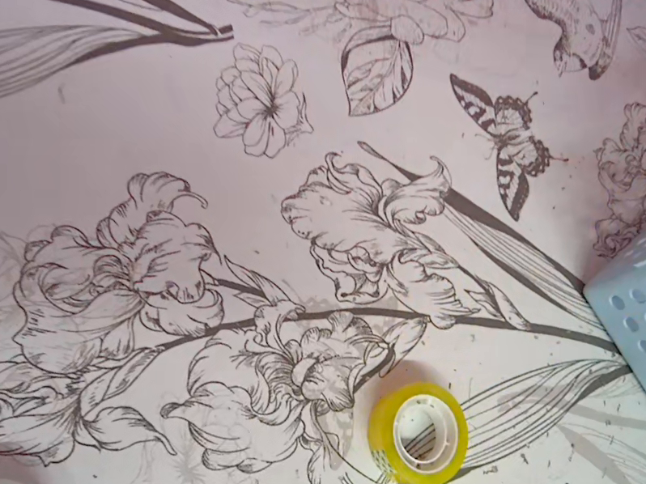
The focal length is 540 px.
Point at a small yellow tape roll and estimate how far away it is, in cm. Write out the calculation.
Pixel: (416, 419)
Endpoints: (368, 435), (468, 435)
Size in pixels = 468 - 368 = 100 px
Physical size: about 5.1 cm
Distance from the camera = focal length * physical size / size in pixels = 540 * 5.1 / 100 = 27.5 cm
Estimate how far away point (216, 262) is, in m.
0.27
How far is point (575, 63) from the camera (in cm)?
39.2
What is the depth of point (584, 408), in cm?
32.3
